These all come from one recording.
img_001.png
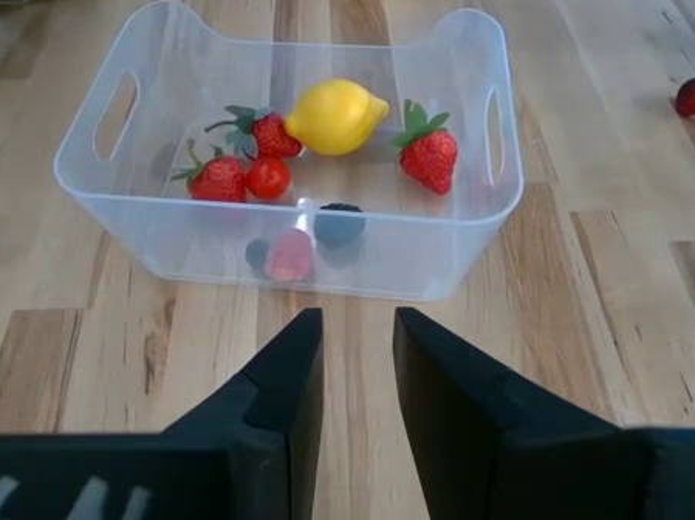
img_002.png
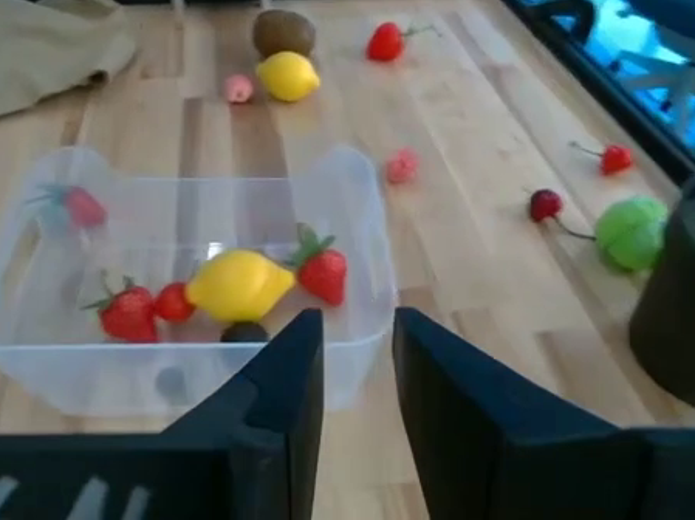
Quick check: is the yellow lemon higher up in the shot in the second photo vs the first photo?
No
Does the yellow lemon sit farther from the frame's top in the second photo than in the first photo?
Yes
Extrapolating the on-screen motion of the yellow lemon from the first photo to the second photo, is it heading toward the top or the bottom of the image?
The bottom
